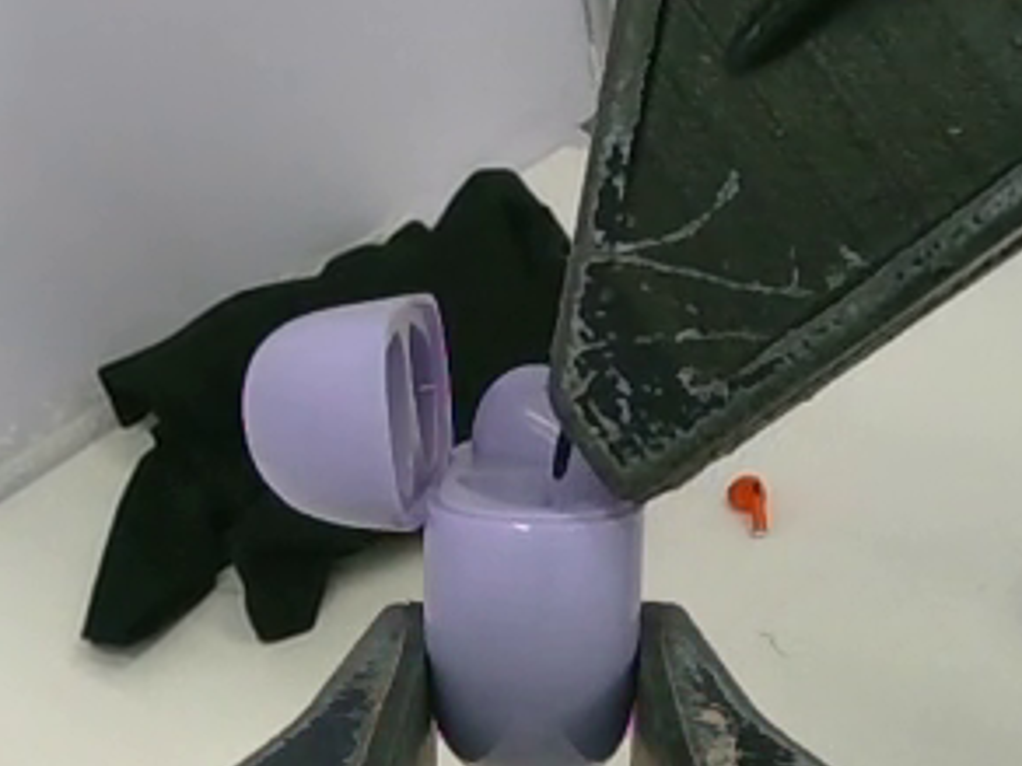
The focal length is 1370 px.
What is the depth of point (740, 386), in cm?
11.0
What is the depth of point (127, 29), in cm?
68.3
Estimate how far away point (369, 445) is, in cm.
11.9
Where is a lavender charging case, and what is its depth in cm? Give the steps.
Location: (344, 403)
Endpoints: (327, 313), (621, 739)
Apparent size = √((621 - 327)² + (739 - 313)²) = 518 px
Actual size ≈ 4.7 cm
Depth = focal length · actual size / apparent size = 1370 · 4.7 / 518 = 12.4 cm
